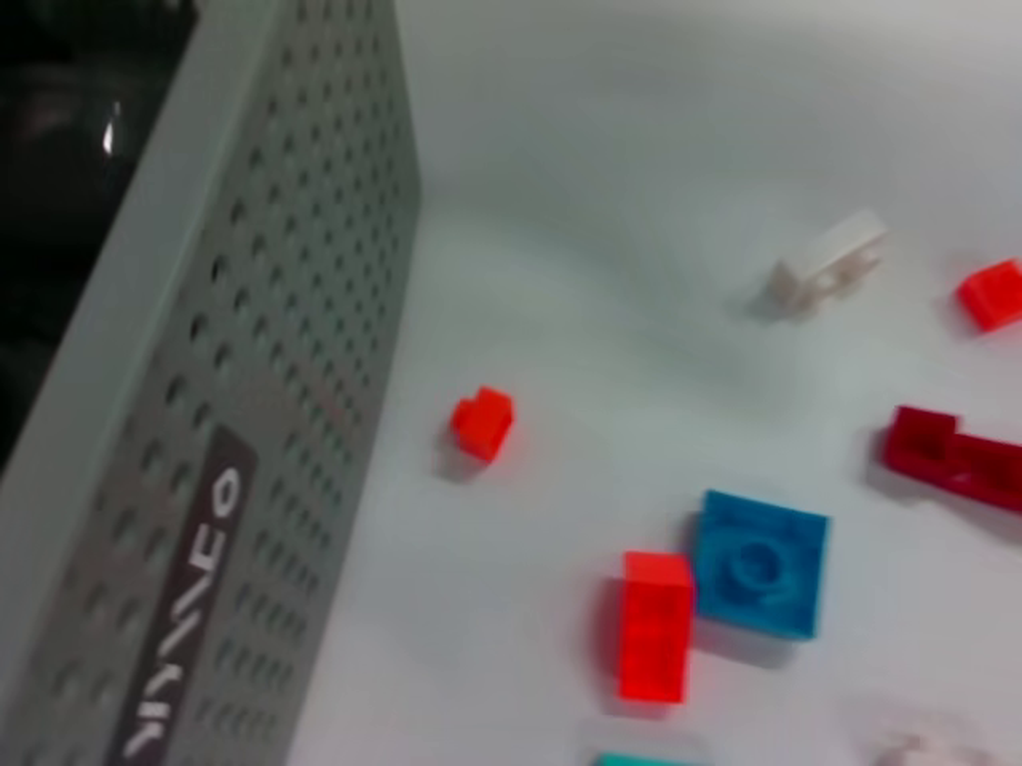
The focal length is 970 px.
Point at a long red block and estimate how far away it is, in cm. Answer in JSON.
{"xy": [992, 294], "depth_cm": 27.8}
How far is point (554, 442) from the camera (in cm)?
27.5
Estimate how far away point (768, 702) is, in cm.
24.4
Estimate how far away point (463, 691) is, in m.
0.25
